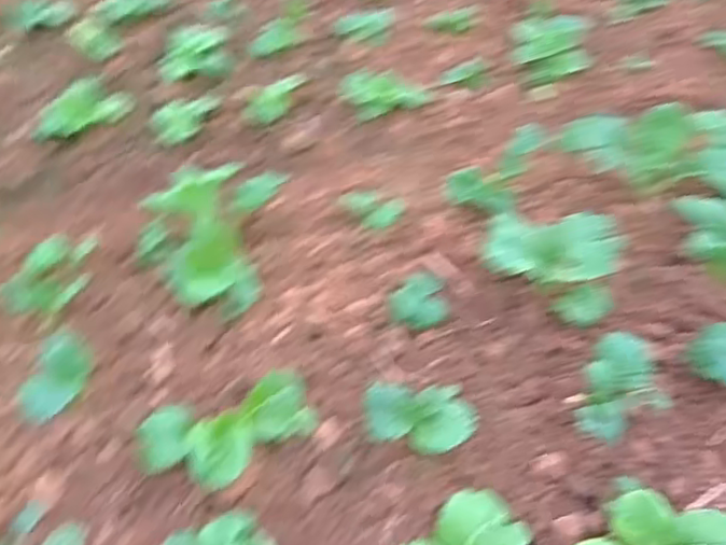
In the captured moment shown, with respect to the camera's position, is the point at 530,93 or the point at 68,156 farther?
the point at 530,93

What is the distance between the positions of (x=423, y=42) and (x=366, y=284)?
1185 mm

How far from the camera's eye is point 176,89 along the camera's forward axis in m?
2.077

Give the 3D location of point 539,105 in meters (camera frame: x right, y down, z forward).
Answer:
(0.560, -0.533, 2.250)

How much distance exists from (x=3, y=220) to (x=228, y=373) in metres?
0.835

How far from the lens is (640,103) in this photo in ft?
6.775

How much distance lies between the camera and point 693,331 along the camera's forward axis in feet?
4.778

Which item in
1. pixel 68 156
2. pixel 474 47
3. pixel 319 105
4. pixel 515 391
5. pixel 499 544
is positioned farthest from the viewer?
pixel 474 47

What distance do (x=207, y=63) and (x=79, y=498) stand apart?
1.415m

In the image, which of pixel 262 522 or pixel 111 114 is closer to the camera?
pixel 262 522

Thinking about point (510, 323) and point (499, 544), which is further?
point (510, 323)

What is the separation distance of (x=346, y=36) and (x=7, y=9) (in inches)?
42.12

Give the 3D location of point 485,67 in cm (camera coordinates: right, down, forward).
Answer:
(39.6, -66.5, 229.3)

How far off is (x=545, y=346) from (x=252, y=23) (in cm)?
160.6

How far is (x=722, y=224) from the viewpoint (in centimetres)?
155.4

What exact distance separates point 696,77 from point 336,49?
1213 mm

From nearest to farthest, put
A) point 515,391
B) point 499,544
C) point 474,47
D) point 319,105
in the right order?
point 499,544 < point 515,391 < point 319,105 < point 474,47

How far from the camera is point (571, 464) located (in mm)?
1242

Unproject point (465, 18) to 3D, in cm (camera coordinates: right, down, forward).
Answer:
(34.3, -84.5, 235.6)

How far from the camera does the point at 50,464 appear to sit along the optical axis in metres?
1.242

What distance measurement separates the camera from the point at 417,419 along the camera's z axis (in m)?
1.255

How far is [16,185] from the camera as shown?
184.3cm

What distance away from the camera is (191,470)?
110.9 cm
